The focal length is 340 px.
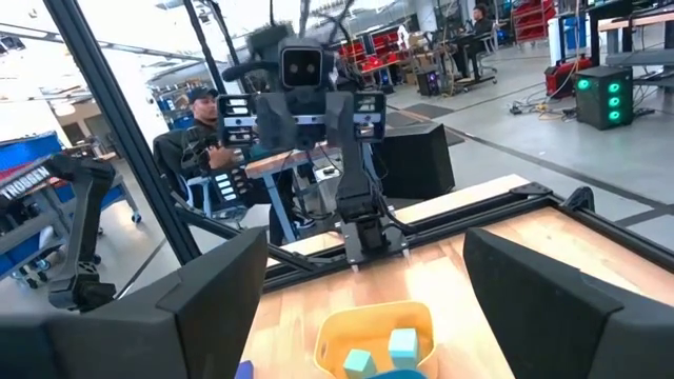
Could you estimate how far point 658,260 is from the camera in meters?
0.468

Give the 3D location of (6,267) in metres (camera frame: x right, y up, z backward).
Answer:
(-2.750, -0.681, -2.808)

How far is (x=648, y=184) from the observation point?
6.689ft

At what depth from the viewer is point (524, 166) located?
2731mm

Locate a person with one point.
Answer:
(211, 137)

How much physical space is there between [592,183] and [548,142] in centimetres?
94.2

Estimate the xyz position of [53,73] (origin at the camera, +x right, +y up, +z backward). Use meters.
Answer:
(-3.323, 1.334, -3.942)

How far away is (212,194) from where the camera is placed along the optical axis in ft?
6.603

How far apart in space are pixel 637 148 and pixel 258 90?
10.288ft

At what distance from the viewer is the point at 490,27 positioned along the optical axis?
5320 mm

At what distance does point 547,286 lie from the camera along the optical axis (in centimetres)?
7.2

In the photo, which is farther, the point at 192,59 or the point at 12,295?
the point at 192,59

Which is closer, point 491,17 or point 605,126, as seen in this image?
point 605,126

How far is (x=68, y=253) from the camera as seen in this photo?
66.5 centimetres

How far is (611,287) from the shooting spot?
68mm

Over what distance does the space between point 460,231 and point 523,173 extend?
230.9 cm

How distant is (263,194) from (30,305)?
2632mm

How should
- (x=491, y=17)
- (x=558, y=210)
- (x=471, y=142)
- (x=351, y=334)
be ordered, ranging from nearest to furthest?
(x=351, y=334) < (x=558, y=210) < (x=471, y=142) < (x=491, y=17)
